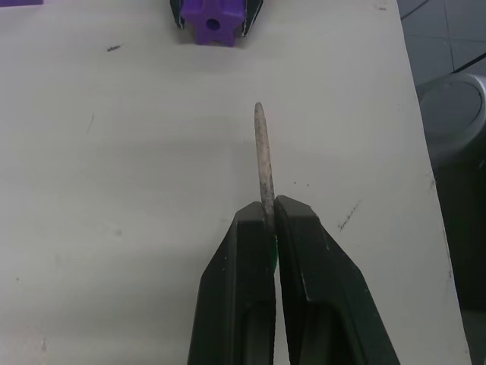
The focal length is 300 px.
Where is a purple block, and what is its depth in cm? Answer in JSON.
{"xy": [215, 19], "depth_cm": 15.2}
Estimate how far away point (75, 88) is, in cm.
15.4
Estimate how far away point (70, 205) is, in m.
0.132
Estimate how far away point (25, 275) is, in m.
0.122
